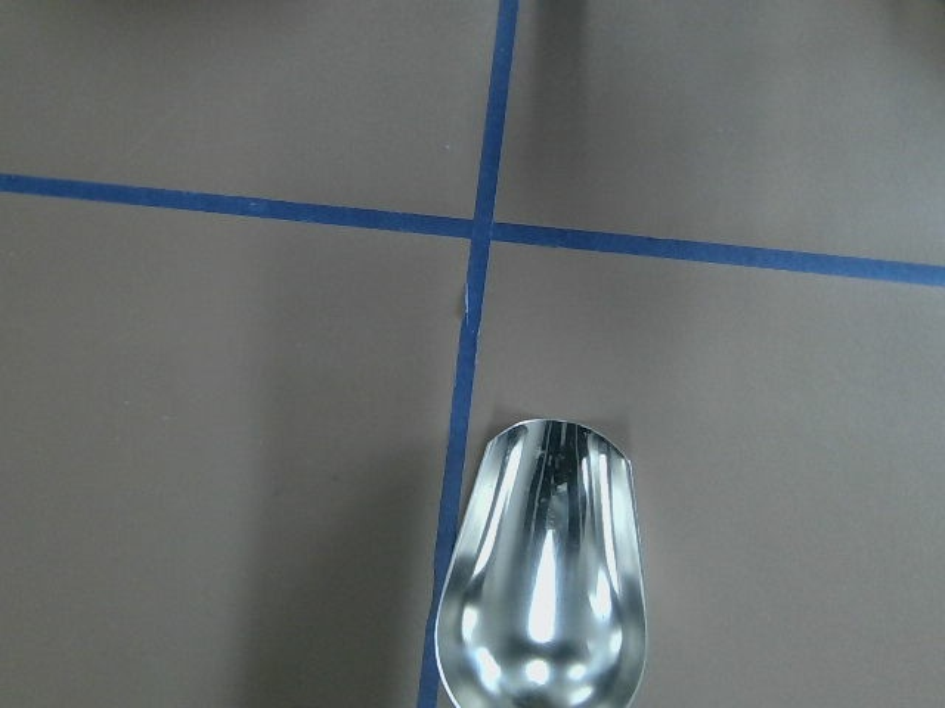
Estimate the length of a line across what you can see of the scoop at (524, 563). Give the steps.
Real size: about 9.2 cm
Endpoints: (451, 563), (641, 563)
Size in pixels = 641 - 451 = 190 px
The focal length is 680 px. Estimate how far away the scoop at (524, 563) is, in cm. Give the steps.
Depth = focal length * real size / size in pixels = 680 * 9.2 / 190 = 32.9 cm
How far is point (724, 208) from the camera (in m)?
0.348
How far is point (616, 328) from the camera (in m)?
0.351
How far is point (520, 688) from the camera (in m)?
0.324
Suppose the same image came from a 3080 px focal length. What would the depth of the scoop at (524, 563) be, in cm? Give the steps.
Depth = focal length * real size / size in pixels = 3080 * 9.2 / 190 = 149.1 cm
